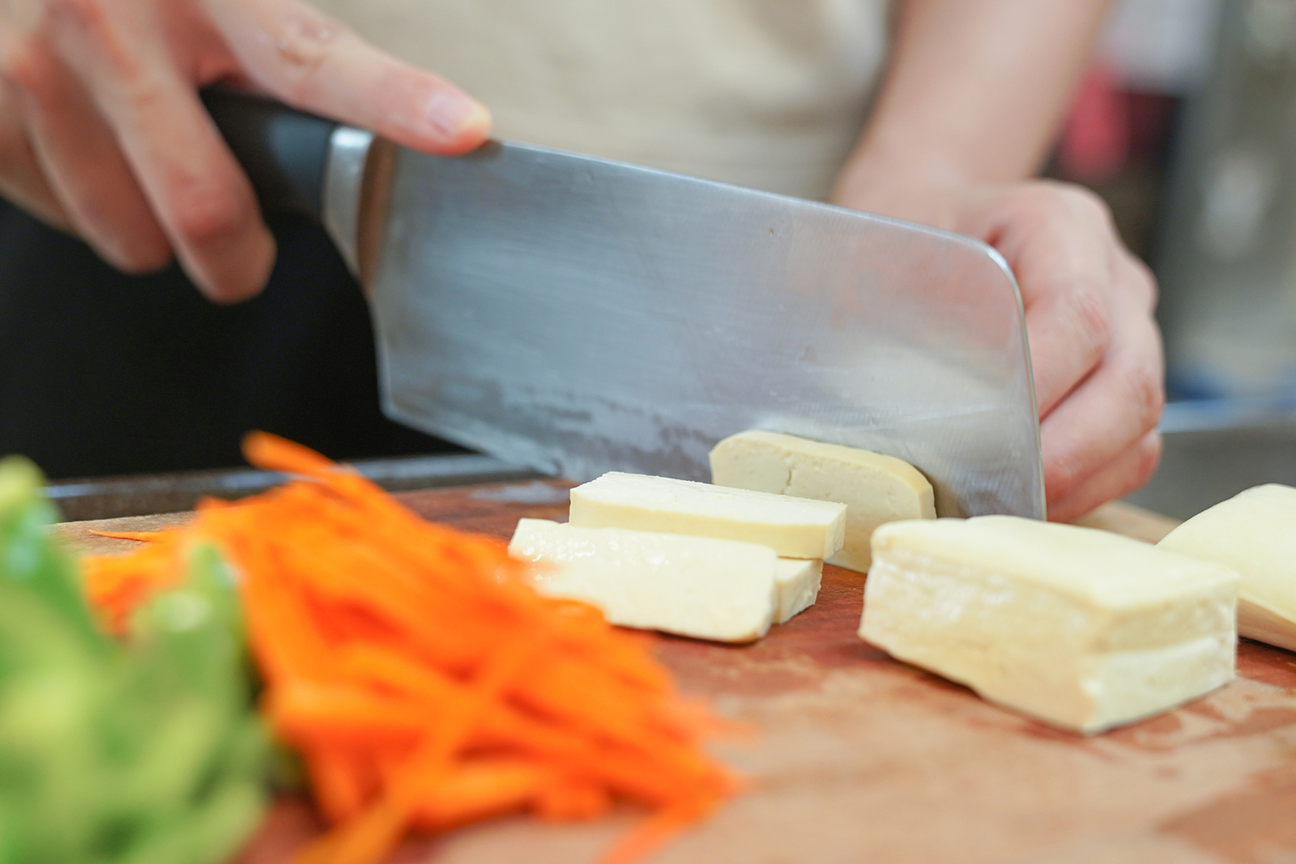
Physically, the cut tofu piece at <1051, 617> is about 3 inches in length.
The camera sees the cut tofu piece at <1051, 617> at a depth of 13 inches.
